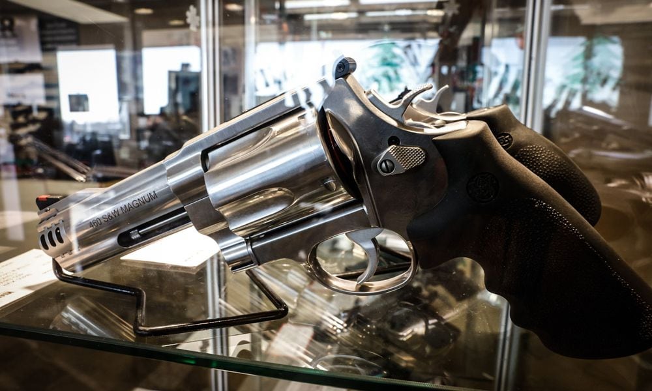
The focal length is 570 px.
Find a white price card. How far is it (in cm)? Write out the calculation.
Pixel: (178, 249)
Endpoints: (120, 258), (216, 245)
Size in pixels = √((216 - 120)² + (258 - 245)²) = 97 px
Actual size ≈ 5.4 cm
Distance from the camera = focal length · actual size / size in pixels = 570 · 5.4 / 97 = 31.7 cm
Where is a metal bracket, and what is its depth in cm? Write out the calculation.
Pixel: (179, 326)
Endpoints: (54, 273), (285, 316)
Size in pixels = √((285 - 54)² + (316 - 273)²) = 235 px
Actual size ≈ 10.2 cm
Distance from the camera = focal length · actual size / size in pixels = 570 · 10.2 / 235 = 24.7 cm
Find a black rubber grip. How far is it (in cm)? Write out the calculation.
Pixel: (543, 159)
Endpoints: (482, 109), (600, 210)
Size in pixels = √((600 - 482)² + (210 - 109)²) = 155 px
Actual size ≈ 7.3 cm
Distance from the camera = focal length · actual size / size in pixels = 570 · 7.3 / 155 = 26.8 cm
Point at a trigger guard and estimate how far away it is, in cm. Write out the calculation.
Pixel: (364, 285)
Endpoints: (308, 270), (411, 279)
Size in pixels = √((411 - 308)² + (279 - 270)²) = 103 px
Actual size ≈ 4.2 cm
Distance from the camera = focal length · actual size / size in pixels = 570 · 4.2 / 103 = 23.2 cm
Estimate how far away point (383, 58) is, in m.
0.360
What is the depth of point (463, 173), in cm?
19.8
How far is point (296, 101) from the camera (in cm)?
21.7
